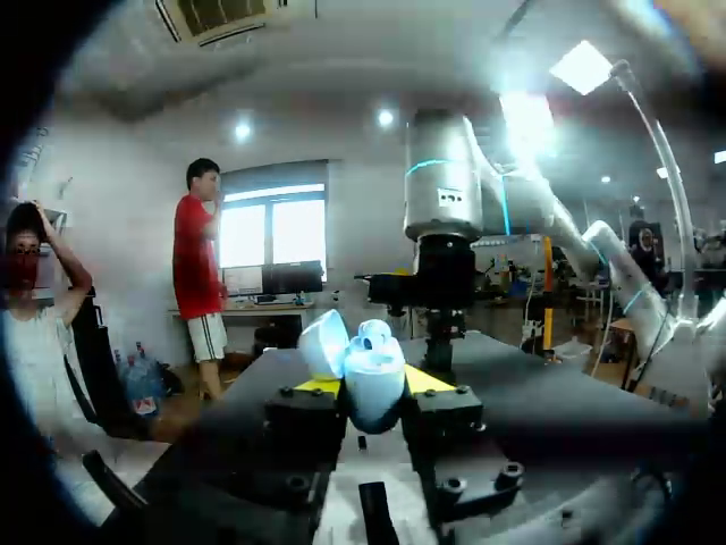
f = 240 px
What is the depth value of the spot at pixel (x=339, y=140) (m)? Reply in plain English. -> 2.52 m, roughly.
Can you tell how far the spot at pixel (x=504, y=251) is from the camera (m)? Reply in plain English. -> Its depth is about 2.82 m.
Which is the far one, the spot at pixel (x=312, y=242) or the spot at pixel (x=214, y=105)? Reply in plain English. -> That would be the spot at pixel (x=312, y=242).
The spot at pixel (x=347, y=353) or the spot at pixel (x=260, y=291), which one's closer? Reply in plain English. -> Looks like the spot at pixel (x=347, y=353).
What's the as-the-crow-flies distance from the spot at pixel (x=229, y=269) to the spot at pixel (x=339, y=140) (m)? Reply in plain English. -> 1.97 m or so.
